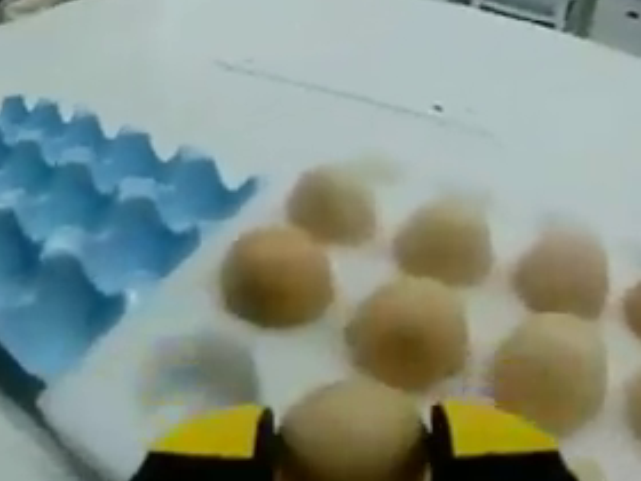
Input: How much jaw opening does the tan egg at (273,271) require? Reply in plain English.
Output: A gripper closing on the tan egg at (273,271) needs an opening of about 40 mm.
Input: If I'm looking through this camera, how far away is the tan egg at (273,271)? Reply in plain English.
Output: The z-distance from the camera to the tan egg at (273,271) is 164 mm.
